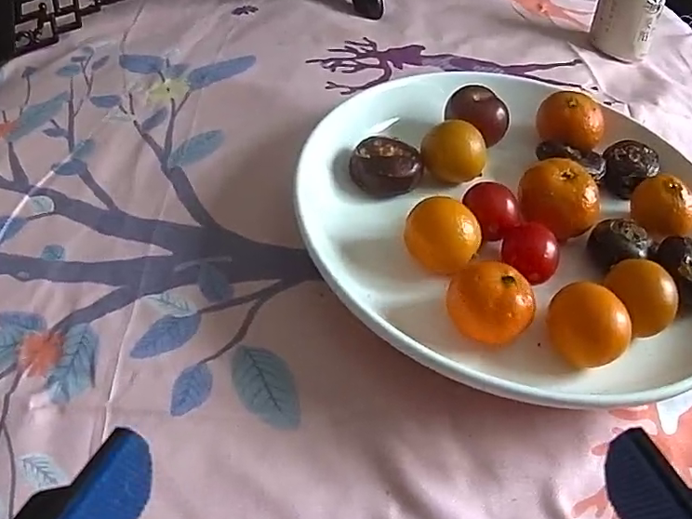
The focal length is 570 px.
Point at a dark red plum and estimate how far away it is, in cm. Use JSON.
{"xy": [476, 114], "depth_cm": 33.1}
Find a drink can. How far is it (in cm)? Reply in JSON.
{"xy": [630, 12], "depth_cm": 46.9}
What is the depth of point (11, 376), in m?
0.225
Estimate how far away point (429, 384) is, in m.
0.245
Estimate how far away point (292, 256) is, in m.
0.287
